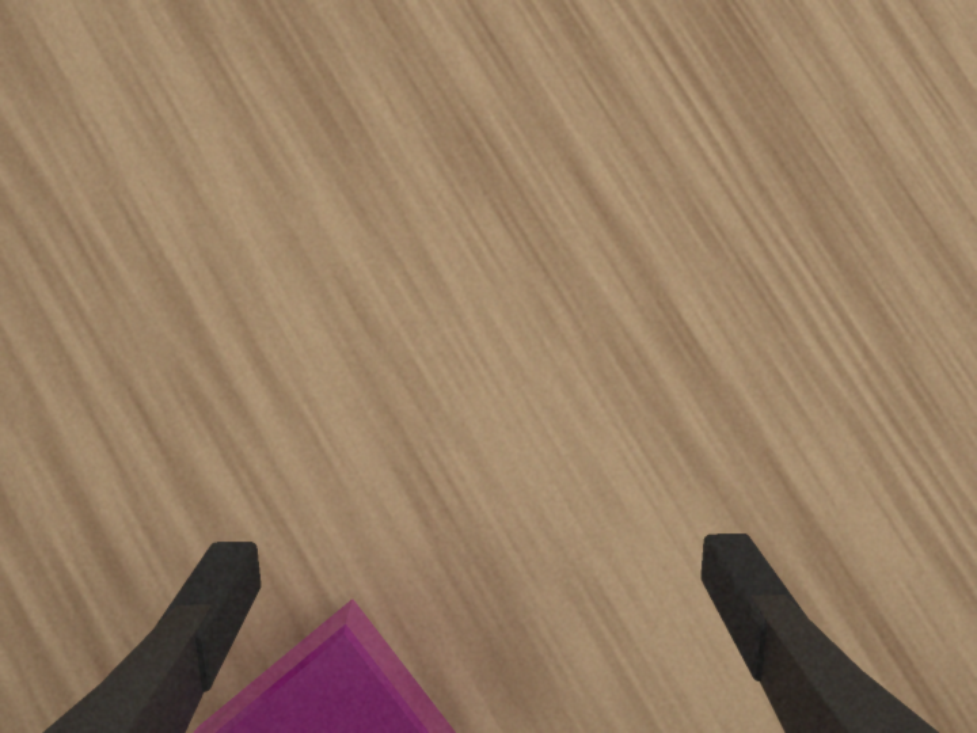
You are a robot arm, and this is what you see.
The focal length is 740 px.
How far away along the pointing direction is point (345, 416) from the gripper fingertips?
5.0cm
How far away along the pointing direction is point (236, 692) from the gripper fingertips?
1.5cm
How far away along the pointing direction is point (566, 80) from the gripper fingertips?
10.8cm
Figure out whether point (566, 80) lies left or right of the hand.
Right
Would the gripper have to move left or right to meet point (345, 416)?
Left
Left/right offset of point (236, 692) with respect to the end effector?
Left: 6.3cm
